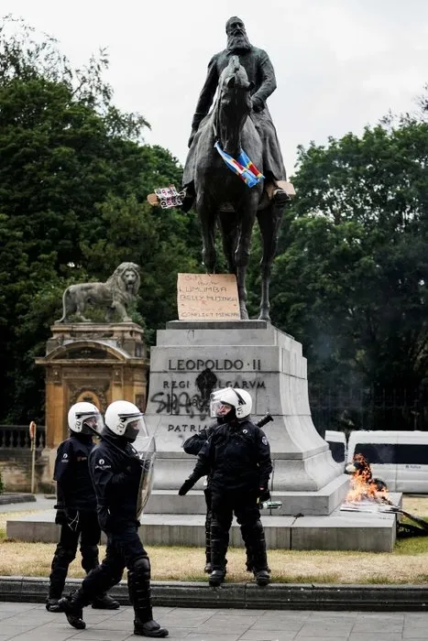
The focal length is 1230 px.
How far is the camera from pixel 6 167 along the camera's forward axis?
46.5m

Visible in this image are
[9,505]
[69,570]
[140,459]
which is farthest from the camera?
[9,505]

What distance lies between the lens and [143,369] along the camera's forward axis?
3700 cm

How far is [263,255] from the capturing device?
57.1 ft

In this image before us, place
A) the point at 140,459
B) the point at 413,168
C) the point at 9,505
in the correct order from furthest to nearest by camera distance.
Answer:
1. the point at 413,168
2. the point at 9,505
3. the point at 140,459

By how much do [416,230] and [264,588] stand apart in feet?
114

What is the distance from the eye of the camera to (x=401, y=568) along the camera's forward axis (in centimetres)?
1200

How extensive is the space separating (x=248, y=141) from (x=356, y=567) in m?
5.94

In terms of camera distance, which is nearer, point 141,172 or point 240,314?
point 240,314

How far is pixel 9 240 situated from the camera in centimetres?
4425

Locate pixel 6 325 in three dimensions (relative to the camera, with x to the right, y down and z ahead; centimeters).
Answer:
(-733, 18, 4353)

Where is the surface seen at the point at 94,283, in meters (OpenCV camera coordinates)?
(-3.67, -1.14, 37.91)

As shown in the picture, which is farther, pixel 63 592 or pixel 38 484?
pixel 38 484

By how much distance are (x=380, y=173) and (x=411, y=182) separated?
1.21 meters

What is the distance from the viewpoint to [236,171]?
15.2 meters

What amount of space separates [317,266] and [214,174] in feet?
93.1

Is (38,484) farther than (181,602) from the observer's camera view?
Yes

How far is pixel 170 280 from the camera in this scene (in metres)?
43.4

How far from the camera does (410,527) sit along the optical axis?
1574 cm

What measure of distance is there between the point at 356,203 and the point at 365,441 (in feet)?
44.6

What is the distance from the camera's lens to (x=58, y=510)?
1077cm

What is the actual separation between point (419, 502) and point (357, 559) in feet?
53.2

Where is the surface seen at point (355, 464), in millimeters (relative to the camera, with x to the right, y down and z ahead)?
(2190, 2239, 19094)
